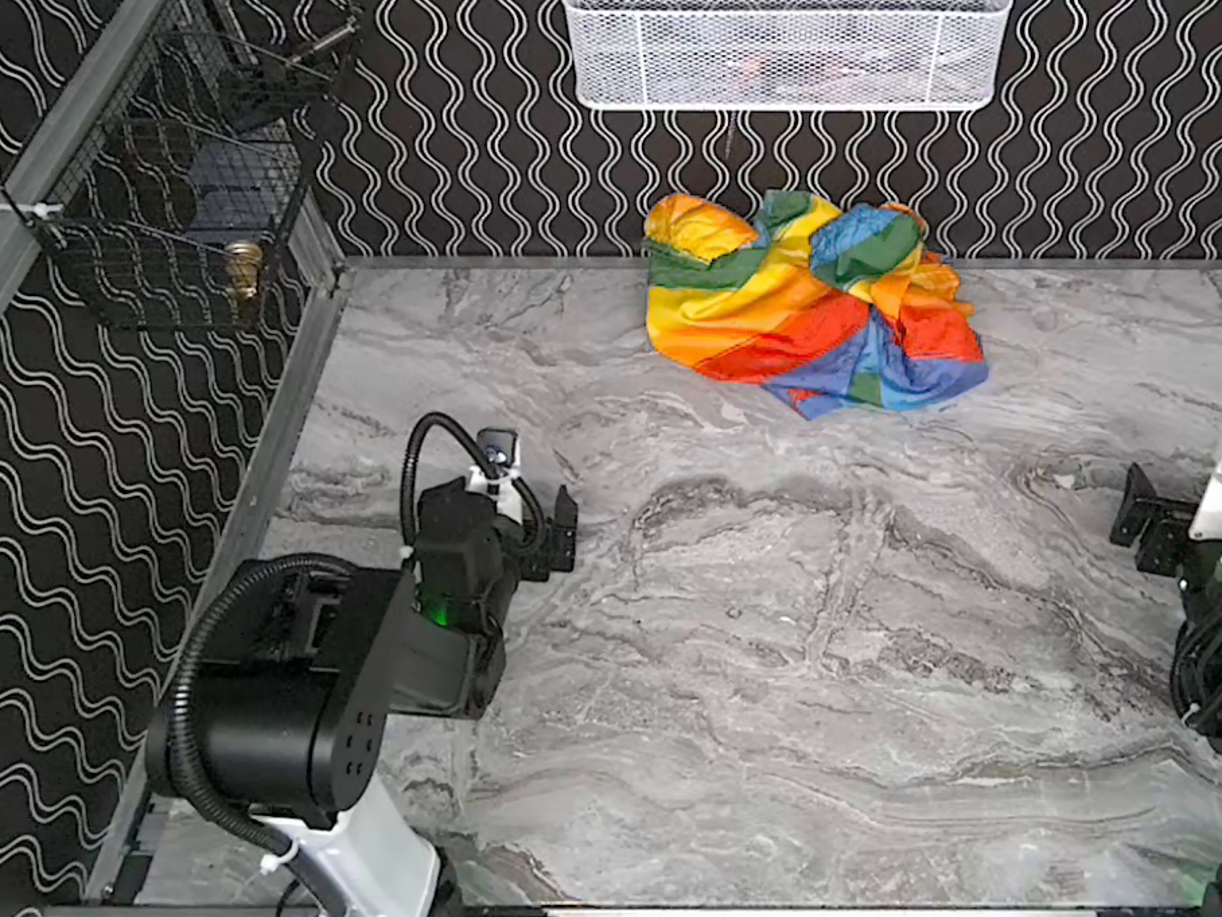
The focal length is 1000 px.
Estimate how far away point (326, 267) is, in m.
1.24
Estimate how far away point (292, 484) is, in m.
1.03
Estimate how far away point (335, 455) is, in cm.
105.3
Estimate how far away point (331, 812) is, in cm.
47.5
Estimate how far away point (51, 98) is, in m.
0.78
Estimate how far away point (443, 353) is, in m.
1.14
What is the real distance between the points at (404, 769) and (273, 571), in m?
0.39
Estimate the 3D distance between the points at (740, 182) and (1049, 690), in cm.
64.1
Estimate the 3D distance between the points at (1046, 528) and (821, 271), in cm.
37.0
